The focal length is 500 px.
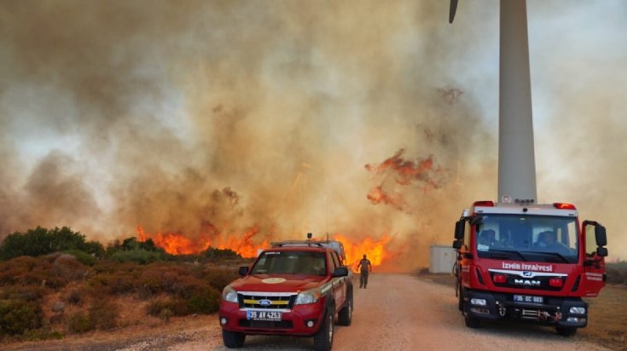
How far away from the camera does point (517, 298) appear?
12117 mm

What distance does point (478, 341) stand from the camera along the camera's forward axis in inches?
446

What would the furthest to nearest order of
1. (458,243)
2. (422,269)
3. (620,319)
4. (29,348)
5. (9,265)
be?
(422,269) > (9,265) > (620,319) > (458,243) > (29,348)

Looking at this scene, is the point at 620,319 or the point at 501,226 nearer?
the point at 501,226

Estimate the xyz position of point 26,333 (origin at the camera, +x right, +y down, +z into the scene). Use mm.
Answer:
(-7790, 4288, 13625)

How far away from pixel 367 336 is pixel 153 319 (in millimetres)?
7522

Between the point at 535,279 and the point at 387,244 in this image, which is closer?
the point at 535,279

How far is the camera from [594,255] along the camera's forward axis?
1202cm

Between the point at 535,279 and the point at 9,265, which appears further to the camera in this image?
the point at 9,265

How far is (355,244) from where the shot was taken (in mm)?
64688

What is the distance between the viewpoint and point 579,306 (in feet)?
38.6

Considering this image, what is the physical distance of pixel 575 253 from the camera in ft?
39.1

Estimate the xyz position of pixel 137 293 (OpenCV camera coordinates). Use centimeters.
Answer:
(-677, 455, 1938)

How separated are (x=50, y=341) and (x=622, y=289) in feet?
108

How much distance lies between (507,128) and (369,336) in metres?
21.8

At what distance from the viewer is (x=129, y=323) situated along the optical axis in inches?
593

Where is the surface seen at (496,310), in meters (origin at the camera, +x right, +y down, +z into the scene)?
(4.45, 3.28, 12.20)

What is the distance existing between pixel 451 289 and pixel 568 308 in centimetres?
1816

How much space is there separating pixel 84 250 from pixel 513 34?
4328 centimetres

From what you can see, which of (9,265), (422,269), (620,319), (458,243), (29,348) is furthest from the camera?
(422,269)

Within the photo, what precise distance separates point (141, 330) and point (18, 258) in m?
17.9

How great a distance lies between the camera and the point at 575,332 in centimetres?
1306

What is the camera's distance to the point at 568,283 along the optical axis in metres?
11.7
